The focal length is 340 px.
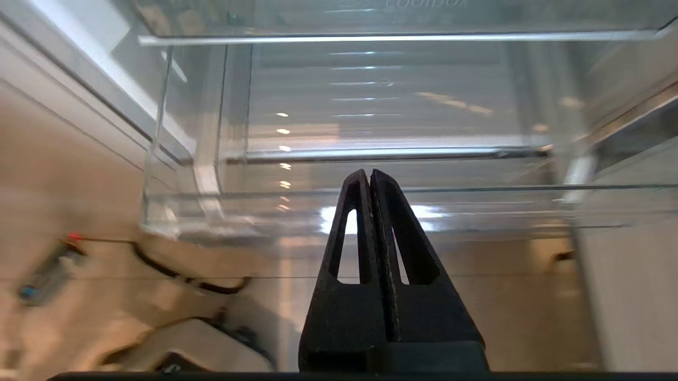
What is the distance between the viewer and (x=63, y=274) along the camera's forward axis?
1260 millimetres

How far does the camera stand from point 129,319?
122.1 cm

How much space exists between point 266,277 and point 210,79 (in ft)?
3.025

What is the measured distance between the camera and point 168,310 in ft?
3.999

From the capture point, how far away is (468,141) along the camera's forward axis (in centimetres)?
48.2

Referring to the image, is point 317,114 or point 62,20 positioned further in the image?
point 317,114

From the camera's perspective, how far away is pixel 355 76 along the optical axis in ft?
1.606

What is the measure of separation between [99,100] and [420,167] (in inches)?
16.72

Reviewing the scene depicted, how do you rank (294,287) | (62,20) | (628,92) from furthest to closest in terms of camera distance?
(294,287) → (628,92) → (62,20)

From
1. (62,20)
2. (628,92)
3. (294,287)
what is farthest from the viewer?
(294,287)

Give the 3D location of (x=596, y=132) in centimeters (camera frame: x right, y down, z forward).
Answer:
(30.8, -7.2, 40.8)

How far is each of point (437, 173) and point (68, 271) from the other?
1429mm

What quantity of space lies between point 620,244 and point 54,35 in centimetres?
57.0

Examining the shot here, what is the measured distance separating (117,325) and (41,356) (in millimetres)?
292

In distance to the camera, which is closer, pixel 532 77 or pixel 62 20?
pixel 62 20

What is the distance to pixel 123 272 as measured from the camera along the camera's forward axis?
1254 mm

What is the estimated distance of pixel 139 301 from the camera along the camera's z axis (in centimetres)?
123.1

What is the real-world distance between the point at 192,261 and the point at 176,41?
1.087 metres

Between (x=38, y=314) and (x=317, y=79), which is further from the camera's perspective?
(x=38, y=314)

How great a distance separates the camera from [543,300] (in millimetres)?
1217

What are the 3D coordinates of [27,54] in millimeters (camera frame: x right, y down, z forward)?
(-303, -132, 326)

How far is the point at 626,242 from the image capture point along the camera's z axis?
14.07 inches

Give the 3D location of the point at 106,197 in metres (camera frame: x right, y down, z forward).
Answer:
(-0.504, 0.013, 0.724)
